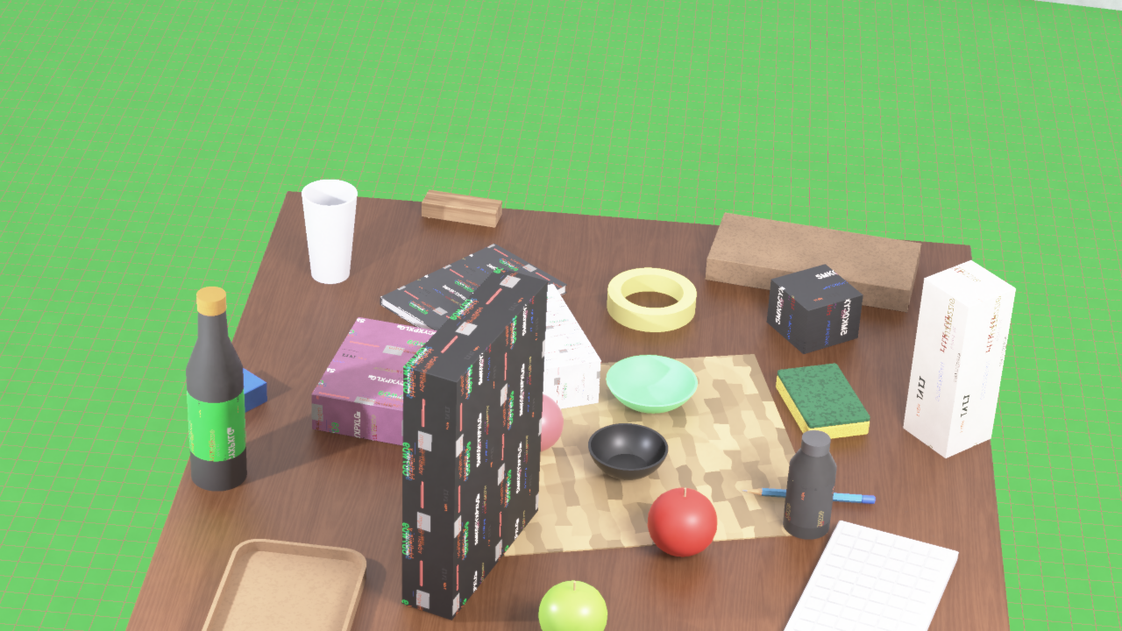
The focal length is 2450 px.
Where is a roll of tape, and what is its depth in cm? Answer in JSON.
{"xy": [649, 315], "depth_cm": 291.2}
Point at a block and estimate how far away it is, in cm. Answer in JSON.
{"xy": [461, 209], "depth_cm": 311.0}
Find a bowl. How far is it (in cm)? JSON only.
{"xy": [628, 450], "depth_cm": 270.6}
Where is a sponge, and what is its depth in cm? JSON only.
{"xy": [822, 400], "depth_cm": 277.4}
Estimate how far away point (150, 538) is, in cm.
368.1
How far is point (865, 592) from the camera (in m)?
2.500
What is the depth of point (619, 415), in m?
2.773
